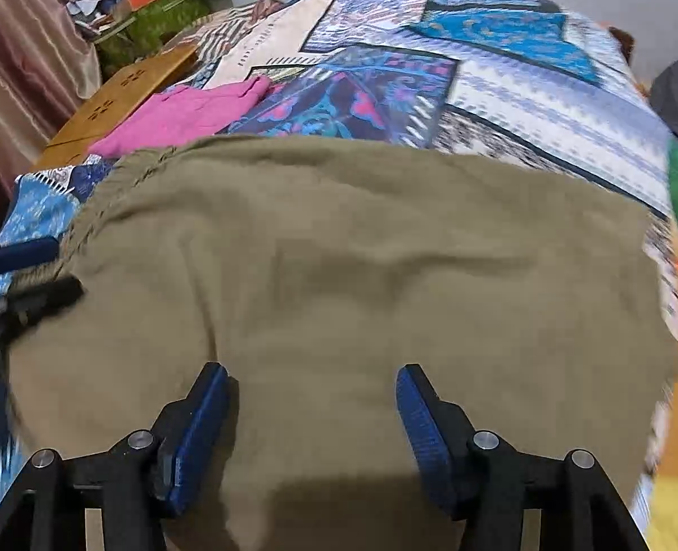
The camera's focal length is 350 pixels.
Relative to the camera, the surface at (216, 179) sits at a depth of 7.4 inches.
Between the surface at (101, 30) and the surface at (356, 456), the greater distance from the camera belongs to the surface at (101, 30).
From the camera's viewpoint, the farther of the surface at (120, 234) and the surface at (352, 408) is the surface at (120, 234).
